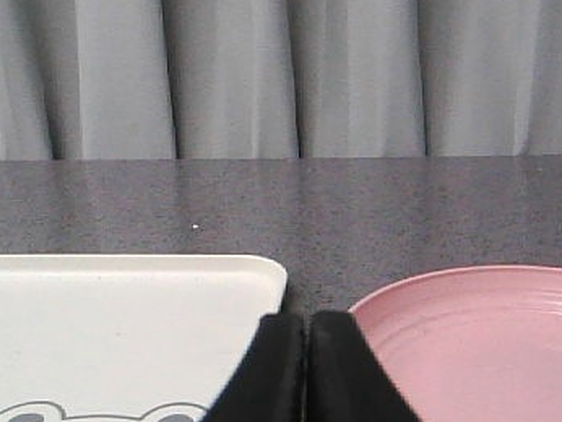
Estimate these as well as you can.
Input: What's the depth of the spot at (289, 51) in this frame? No need to be exact. Answer in a sentence.
Output: I'd say 782 millimetres.
Input: What's the depth of the spot at (93, 380) in this frame? No need to be exact. Answer in a sentence.
Output: I'd say 406 millimetres.
Input: What's the depth of the spot at (257, 249) in this frame? No need to be exact. Answer in a sentence.
Output: I'd say 576 millimetres.
Input: What's the depth of the spot at (202, 302) in this frame? No need to be exact. Answer in a sentence.
Output: I'd say 482 millimetres.
